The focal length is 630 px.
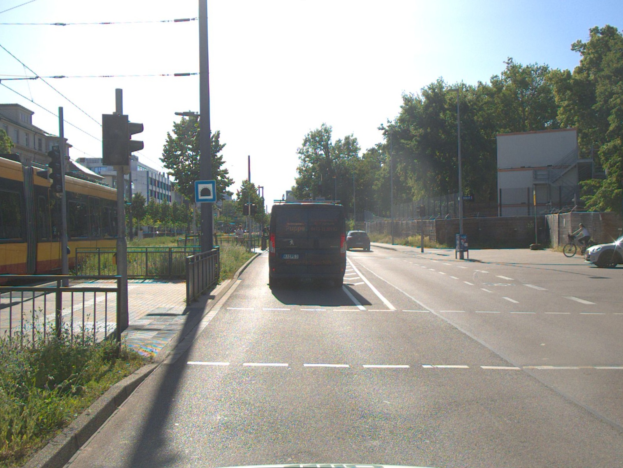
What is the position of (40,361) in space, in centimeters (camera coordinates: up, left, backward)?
(-101, 226, -522)

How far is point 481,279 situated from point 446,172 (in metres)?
47.6

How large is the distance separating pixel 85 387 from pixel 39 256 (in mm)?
14098

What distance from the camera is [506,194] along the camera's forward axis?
52.3 m

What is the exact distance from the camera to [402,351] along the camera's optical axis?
8.31m

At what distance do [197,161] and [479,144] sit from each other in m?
43.5

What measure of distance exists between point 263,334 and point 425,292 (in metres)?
7.35

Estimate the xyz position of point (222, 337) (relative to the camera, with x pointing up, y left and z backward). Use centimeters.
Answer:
(-144, 130, -915)

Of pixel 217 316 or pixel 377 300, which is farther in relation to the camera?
pixel 377 300

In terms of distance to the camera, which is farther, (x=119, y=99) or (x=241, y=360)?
(x=119, y=99)

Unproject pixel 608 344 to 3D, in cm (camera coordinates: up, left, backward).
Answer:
(-148, -419, -896)

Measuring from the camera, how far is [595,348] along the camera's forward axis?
867 cm

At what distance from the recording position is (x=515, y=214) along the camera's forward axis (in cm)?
5214

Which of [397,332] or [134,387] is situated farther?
[397,332]

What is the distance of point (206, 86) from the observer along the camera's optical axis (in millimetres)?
18072

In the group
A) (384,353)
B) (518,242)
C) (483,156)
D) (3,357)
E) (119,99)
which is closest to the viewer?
(3,357)

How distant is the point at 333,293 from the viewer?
51.0ft

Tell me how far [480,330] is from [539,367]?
2675mm

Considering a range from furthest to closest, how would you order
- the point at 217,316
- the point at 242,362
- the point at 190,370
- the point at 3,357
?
1. the point at 217,316
2. the point at 242,362
3. the point at 190,370
4. the point at 3,357

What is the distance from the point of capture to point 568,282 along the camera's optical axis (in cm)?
1881

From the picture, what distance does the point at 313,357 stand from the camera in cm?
777

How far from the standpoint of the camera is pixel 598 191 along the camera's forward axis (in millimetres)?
32481

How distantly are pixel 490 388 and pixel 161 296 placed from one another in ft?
32.2
